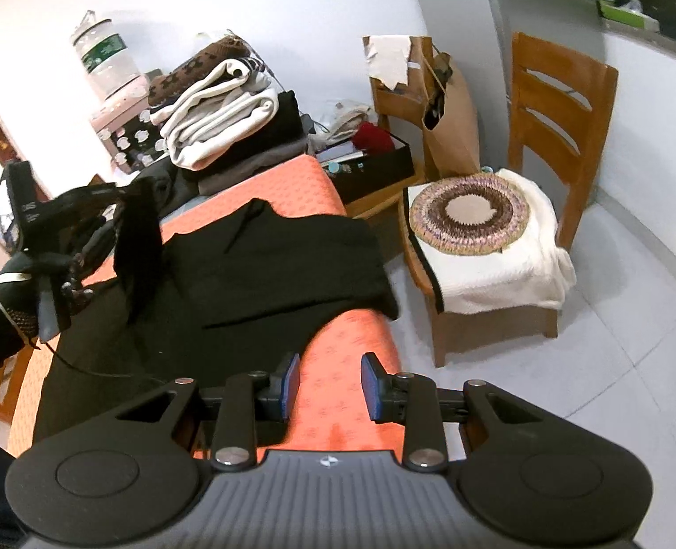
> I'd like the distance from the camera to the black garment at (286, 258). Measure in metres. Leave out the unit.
0.413
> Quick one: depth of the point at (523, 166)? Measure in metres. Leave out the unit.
0.940
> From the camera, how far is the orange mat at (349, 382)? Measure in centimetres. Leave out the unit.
28.0
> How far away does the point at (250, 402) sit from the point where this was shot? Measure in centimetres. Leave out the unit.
7.5
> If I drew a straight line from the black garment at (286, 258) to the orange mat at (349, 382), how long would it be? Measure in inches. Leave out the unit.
7.5
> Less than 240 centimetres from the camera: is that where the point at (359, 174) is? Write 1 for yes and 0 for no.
1
